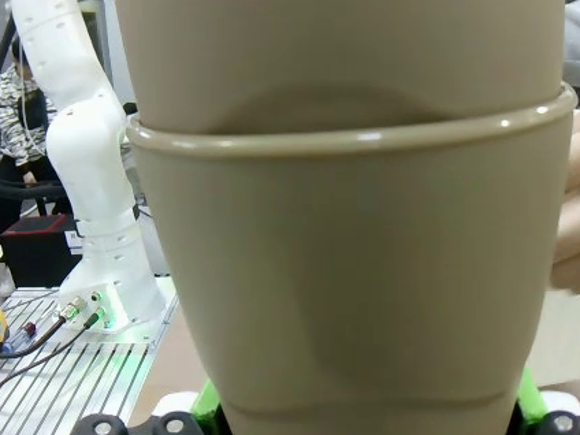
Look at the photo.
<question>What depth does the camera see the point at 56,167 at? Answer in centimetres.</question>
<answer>It's 73 centimetres away.</answer>
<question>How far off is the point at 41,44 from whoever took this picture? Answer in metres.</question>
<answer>Somewhere near 0.67 metres.</answer>
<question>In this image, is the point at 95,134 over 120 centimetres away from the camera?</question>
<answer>No</answer>
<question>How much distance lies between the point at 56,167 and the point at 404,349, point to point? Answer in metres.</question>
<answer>I get 0.77 metres.</answer>
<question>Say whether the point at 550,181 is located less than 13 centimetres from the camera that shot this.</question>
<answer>Yes</answer>
